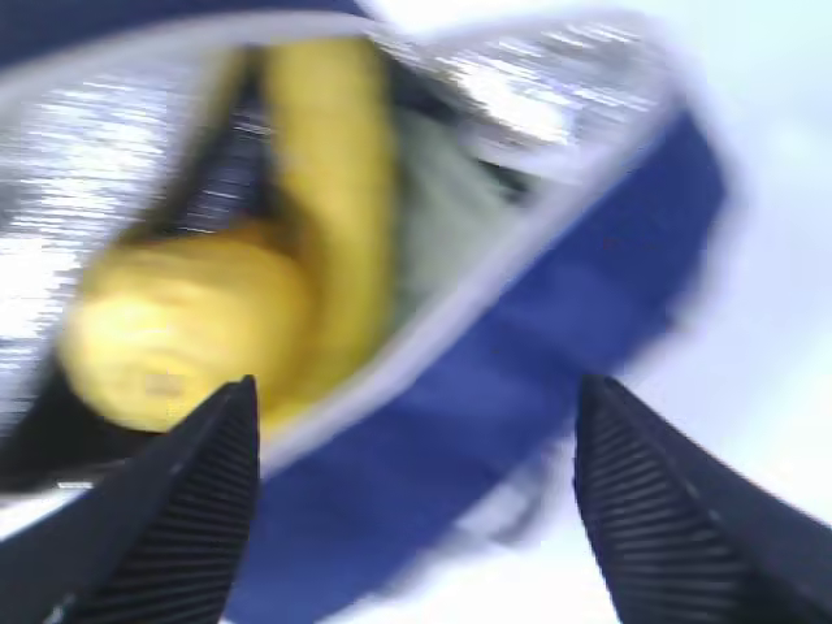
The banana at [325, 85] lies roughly 13.9cm from the fingertips.
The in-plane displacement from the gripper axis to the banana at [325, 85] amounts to 2.7cm left and 4.6cm up.
